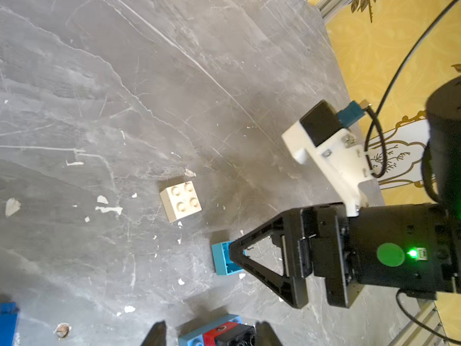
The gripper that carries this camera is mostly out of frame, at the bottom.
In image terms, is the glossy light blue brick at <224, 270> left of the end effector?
no
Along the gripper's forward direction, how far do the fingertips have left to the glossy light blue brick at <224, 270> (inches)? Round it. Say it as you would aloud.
five inches
